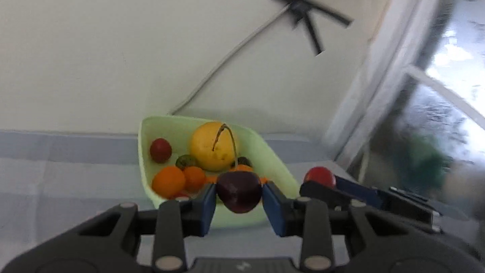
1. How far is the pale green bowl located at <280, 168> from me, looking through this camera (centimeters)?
31.5cm.
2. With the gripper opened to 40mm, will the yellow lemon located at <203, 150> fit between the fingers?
No.
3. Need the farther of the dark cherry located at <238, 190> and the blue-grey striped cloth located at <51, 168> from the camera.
The blue-grey striped cloth.
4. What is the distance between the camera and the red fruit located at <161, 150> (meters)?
0.308m.
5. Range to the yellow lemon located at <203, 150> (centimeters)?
31.1cm.
